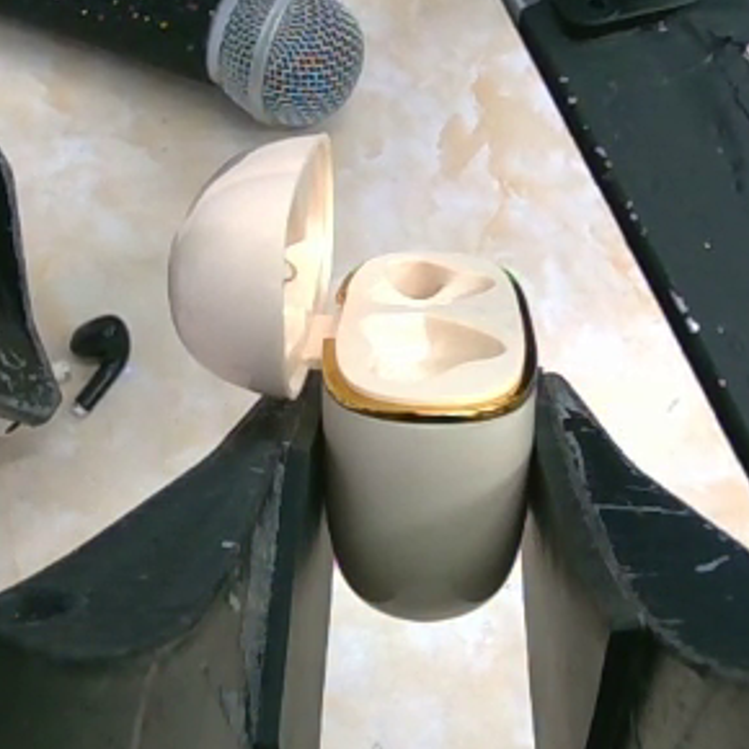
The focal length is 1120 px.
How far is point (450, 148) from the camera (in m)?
0.408
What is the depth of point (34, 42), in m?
0.421
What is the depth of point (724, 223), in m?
0.396
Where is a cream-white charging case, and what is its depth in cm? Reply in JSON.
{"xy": [417, 342], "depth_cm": 11.3}
